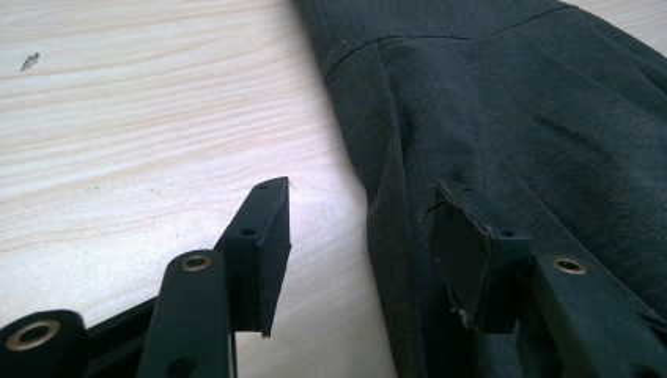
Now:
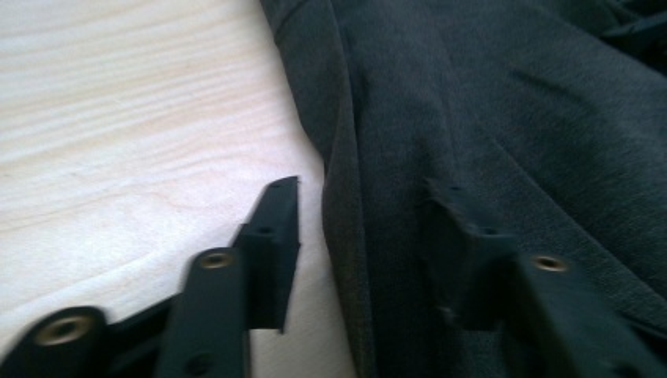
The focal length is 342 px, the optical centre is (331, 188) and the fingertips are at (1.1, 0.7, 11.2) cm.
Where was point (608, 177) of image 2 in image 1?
[622, 217]
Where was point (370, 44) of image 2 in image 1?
[414, 90]
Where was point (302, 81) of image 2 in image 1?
[351, 118]
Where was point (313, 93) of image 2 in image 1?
[362, 130]
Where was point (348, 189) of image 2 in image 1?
[398, 215]
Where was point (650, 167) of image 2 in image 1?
[659, 212]
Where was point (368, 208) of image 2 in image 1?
[413, 231]
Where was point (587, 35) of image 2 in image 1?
[606, 89]
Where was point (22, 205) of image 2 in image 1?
[110, 214]
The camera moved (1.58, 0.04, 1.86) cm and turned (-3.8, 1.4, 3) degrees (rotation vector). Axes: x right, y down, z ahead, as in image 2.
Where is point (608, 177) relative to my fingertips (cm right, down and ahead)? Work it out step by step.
Same point in image 1: (622, 217)
Lens distortion: small
Corrected for the turn = (622, 217) rotated by (3.8, -1.4, -3) degrees = (608, 179)
Disparity in y = 179 - 177 = 2 px, too small to triangulate
Depth by eye ≈ 14.3 cm
Right of the camera = (x - centre x) * depth / focal length = (608 - 331) * 14.3 / 342 = 11.6 cm
Down from the camera = (y - centre y) * depth / focal length = (177 - 188) * 14.3 / 342 = -0.5 cm
From the fingertips = (right, down, depth) - fingertips = (11.6, -0.5, 14.3) - (1.1, 0.7, 11.2) = (10.5, -1.2, 3.1) cm
Between the fingers? no
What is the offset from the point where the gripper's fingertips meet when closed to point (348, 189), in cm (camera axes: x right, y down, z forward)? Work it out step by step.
Same point in image 1: (398, 215)
Lens distortion: small
Corrected for the turn = (398, 215) rotated by (3.8, -1.4, -3) degrees = (390, 189)
Disparity in x = 390 - 348 = 42 px
Pixels from centre = 390 - 331 = 59 px
Depth = (focal length * move right - pixels from centre * move ahead) / disparity = (342 * 1.58 - 59 * 1.86) / 42 = (540.36 - 109.74) / 42 = 430.62 / 42 = 10.3 cm
Right of the camera = (x - centre x) * depth / focal length = (348 - 331) * 10.3 / 342 = 0.5 cm
Down from the camera = (y - centre y) * depth / focal length = (189 - 188) * 10.3 / 342 = 0.0 cm
From the fingertips = (right, down, depth) - fingertips = (0.5, 0.0, 10.3) - (1.1, 0.7, 11.2) = (-0.6, -0.7, -0.9) cm
Between the fingers? yes
